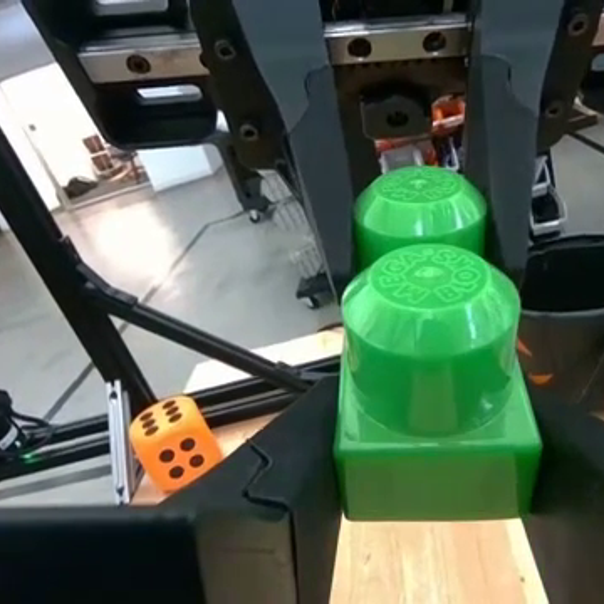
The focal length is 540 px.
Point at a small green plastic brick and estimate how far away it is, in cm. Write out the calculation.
Position in the image: (435, 445)
Endpoints: (438, 245), (438, 519)
Apparent span = 519 - 245 = 274 px
Actual span ≈ 4.3 cm
Distance from the camera = focal length × actual span / apparent span = 540 × 4.3 / 274 = 8.5 cm
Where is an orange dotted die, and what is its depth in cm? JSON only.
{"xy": [175, 443], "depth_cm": 61.1}
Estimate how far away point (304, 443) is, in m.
0.074
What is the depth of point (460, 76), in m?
0.161
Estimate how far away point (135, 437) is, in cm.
61.0
